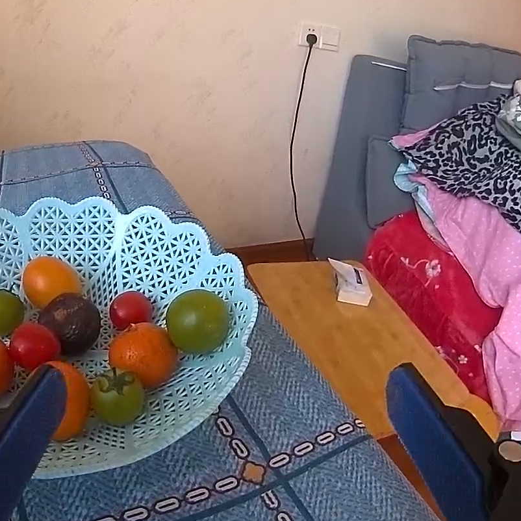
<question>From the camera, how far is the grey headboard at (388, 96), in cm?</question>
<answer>129.9 cm</answer>
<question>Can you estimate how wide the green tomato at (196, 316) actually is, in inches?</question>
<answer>1.3 in</answer>
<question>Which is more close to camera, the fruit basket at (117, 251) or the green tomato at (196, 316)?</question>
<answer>The green tomato</answer>
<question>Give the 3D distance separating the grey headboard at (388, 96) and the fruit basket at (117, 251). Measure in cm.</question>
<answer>135.9 cm</answer>
